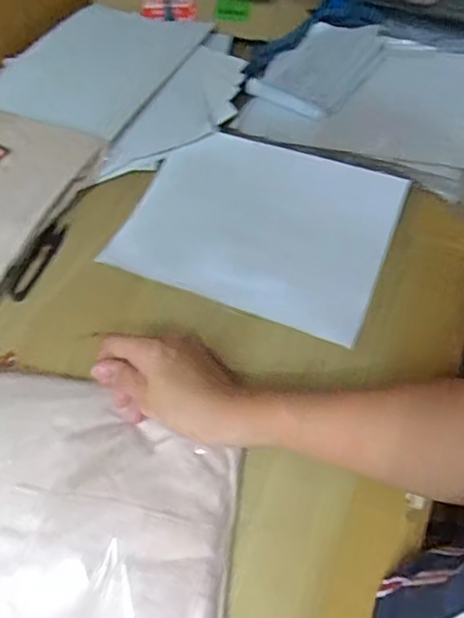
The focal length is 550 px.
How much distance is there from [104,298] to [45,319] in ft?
0.182

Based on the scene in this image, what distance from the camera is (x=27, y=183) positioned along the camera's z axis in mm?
543

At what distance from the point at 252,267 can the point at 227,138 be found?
0.168 meters

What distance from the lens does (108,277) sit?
0.508 meters

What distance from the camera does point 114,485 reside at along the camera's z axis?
15.06 inches

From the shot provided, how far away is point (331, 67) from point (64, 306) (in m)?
0.429

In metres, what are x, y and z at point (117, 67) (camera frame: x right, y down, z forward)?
(-0.162, -0.344, 0.748)

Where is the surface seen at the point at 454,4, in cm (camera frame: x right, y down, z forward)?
(29.4, -40.3, 69.6)

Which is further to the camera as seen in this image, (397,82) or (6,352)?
(397,82)

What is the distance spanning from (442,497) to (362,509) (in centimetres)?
5.6

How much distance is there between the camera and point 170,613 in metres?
0.351

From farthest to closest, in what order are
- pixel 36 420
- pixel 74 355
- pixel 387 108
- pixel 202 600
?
pixel 387 108 > pixel 74 355 > pixel 36 420 > pixel 202 600

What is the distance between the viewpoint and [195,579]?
0.362m

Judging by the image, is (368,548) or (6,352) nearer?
(368,548)

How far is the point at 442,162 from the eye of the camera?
589mm

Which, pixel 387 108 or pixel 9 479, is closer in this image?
pixel 9 479

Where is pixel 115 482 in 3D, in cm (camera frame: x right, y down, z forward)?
(-7.8, 11.4, 38.4)

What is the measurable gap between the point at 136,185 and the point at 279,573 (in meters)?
0.393

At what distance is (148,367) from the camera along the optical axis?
0.381 metres

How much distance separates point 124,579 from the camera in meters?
0.354

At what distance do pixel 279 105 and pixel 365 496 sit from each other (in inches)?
17.49

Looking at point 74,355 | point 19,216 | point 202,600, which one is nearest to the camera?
point 202,600

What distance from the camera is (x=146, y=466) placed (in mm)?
397
